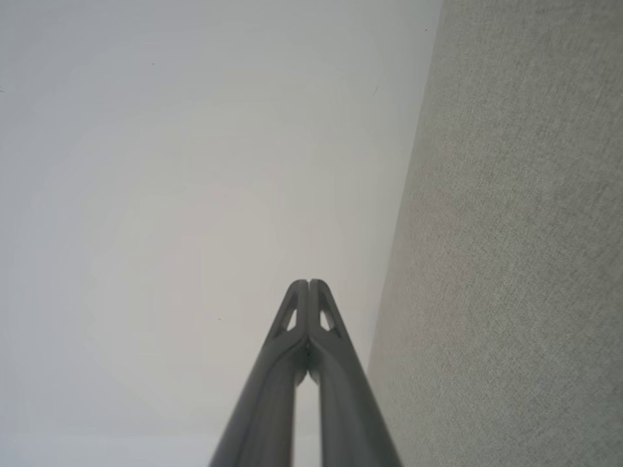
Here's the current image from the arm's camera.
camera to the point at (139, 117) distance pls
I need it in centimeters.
51.2 cm
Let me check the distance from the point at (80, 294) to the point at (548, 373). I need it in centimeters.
75.7 cm
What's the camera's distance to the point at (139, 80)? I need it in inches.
19.1 in
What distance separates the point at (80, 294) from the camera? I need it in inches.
25.1 in
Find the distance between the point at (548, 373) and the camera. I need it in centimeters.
15.4 cm
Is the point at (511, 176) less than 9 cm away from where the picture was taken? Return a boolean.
False
